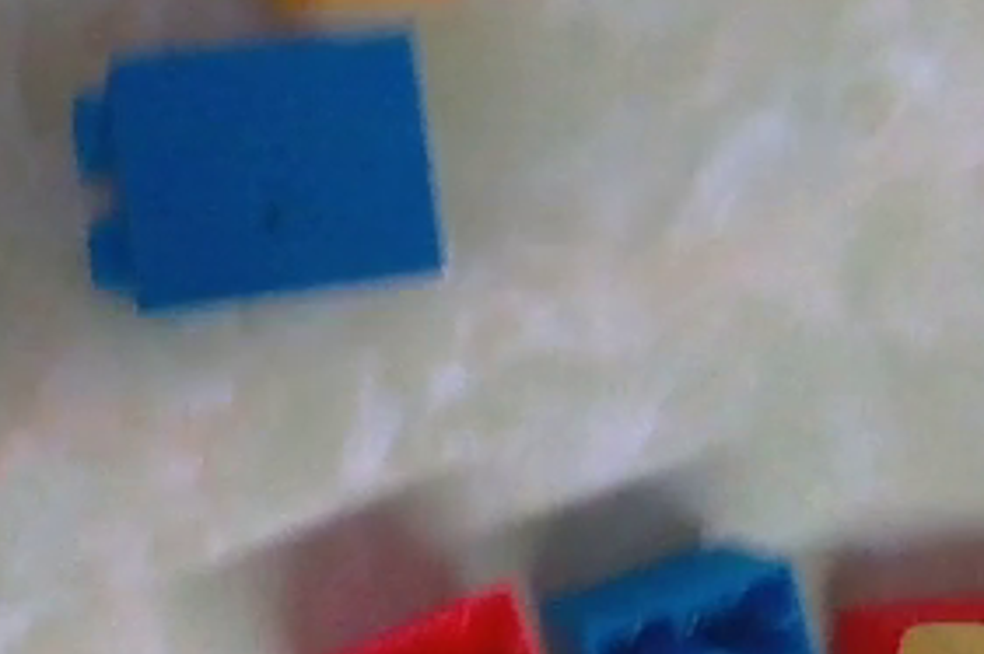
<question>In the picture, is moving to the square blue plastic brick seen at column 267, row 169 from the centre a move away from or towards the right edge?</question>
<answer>away from</answer>
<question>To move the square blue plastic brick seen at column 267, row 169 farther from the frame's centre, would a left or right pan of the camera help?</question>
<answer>right</answer>
